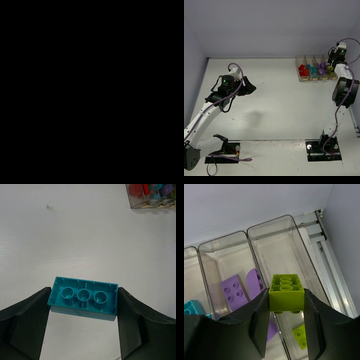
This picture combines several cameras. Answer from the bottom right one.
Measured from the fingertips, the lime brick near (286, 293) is 25 mm away.
